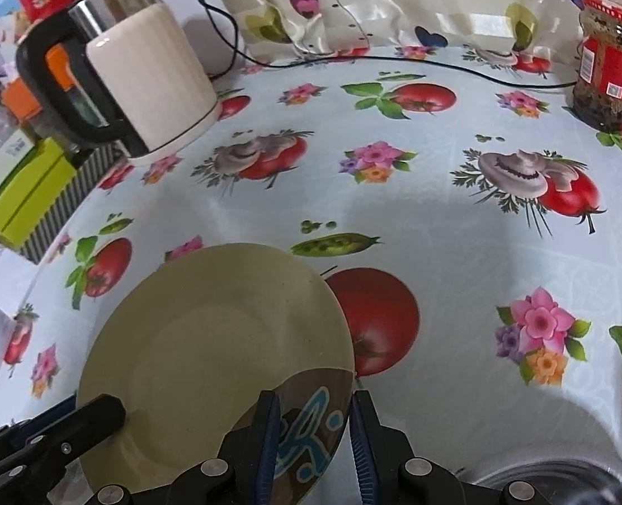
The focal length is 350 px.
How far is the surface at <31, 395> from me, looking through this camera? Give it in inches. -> The camera is 9.0 inches from the surface at <31, 395>.
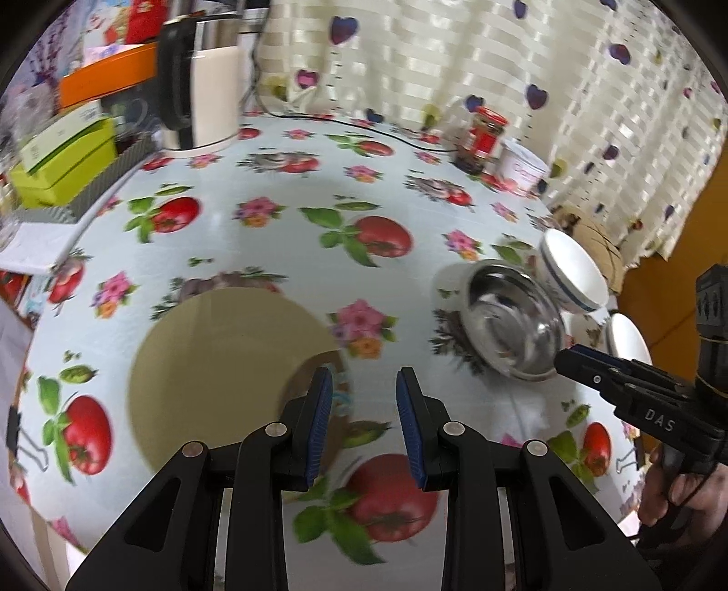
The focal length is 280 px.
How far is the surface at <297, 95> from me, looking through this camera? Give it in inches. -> The camera is 18.2 inches from the surface at <297, 95>.
